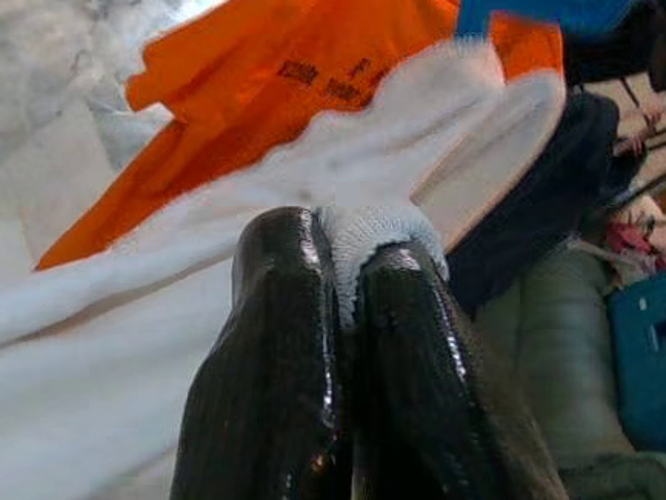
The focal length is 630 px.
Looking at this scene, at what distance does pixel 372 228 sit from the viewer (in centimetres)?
8.3

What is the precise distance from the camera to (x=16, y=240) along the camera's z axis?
91.8 cm

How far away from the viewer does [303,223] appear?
0.082m

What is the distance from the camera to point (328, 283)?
72 mm

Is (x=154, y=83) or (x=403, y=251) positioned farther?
(x=154, y=83)

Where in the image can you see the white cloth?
(302,190)

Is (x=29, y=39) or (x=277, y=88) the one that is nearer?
(x=277, y=88)

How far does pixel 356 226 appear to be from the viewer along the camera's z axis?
8.3 cm

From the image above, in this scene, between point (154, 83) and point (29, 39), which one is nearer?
point (154, 83)

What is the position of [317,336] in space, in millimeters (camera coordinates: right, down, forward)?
(-2, 9, 65)

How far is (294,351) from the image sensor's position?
2.44 inches

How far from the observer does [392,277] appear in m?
0.072

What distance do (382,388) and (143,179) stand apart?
27.50 inches

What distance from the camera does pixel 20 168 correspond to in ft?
3.185

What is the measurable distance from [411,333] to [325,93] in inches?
25.14

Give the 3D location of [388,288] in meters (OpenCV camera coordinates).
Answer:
(0.006, 0.004, 0.071)

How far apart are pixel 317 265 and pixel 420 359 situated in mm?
18

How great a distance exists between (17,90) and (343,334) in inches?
44.75
